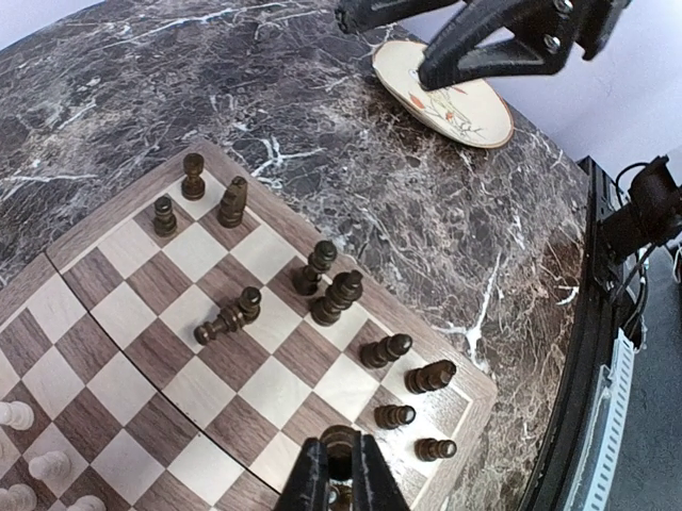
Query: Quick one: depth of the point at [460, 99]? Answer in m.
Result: 0.429 meters
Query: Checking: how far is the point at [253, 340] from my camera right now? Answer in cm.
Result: 20.0 centimeters
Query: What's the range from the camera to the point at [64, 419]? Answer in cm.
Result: 14.4 centimeters
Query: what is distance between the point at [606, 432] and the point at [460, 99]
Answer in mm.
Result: 434 millimeters
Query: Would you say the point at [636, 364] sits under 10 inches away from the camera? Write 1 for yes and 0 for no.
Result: 0
